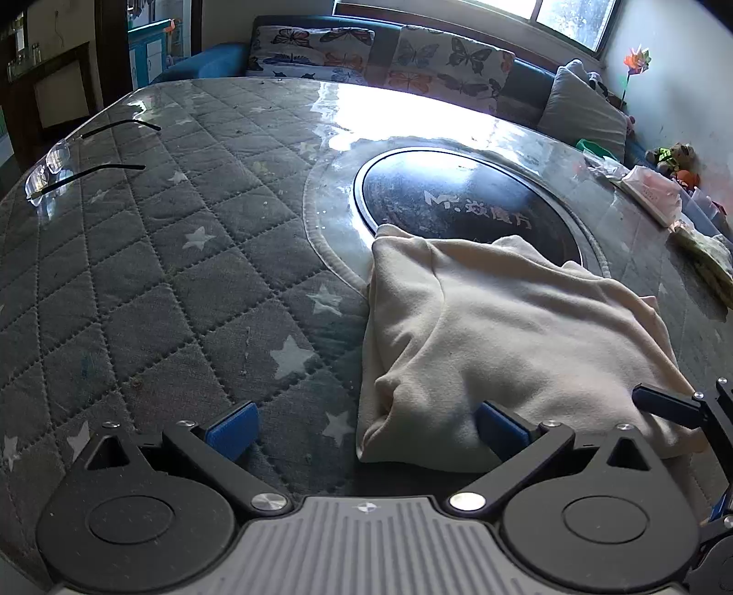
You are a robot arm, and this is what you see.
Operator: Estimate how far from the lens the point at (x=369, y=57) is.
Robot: 1357 millimetres.
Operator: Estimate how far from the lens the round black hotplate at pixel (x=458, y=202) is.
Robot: 304 millimetres.
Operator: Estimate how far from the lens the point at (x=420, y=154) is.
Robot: 350 millimetres.
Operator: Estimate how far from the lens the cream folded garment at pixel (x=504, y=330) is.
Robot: 180 millimetres.
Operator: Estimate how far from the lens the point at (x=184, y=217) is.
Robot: 231 millimetres.
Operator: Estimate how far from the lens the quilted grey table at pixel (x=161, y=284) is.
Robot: 191 millimetres.
